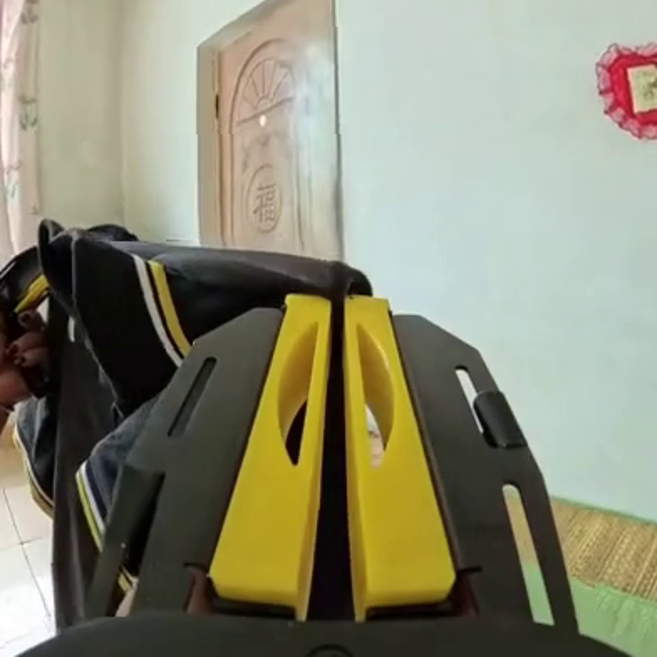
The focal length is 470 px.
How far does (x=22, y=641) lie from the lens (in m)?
1.266

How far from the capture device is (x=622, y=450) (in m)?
0.956

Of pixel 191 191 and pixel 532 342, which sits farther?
pixel 191 191

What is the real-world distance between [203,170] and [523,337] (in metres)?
1.696

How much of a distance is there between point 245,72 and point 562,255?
155.1cm

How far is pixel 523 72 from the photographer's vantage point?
0.985 m

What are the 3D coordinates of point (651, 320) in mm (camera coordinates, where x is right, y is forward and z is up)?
(702, 882, 10)

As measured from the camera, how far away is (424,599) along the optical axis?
0.196 ft

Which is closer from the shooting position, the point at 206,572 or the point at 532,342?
the point at 206,572

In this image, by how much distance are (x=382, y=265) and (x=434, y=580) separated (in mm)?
1380

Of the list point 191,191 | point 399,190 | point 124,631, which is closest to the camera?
point 124,631

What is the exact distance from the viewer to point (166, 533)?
0.214 ft

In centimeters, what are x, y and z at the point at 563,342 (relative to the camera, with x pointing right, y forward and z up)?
(56.0, 103.7, -3.7)

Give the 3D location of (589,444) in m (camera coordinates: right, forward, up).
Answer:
(0.627, 1.016, -0.285)

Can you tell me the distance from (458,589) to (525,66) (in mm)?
1228

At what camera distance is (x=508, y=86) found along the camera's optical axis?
102.3cm

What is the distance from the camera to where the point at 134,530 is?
67 mm

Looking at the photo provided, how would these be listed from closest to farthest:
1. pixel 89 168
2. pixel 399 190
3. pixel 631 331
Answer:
1. pixel 631 331
2. pixel 399 190
3. pixel 89 168

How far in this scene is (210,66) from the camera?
6.639ft

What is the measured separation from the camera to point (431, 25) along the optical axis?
113.3cm

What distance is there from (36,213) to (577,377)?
2.926 metres

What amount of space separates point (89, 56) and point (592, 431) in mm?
3313

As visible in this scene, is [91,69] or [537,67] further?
[91,69]
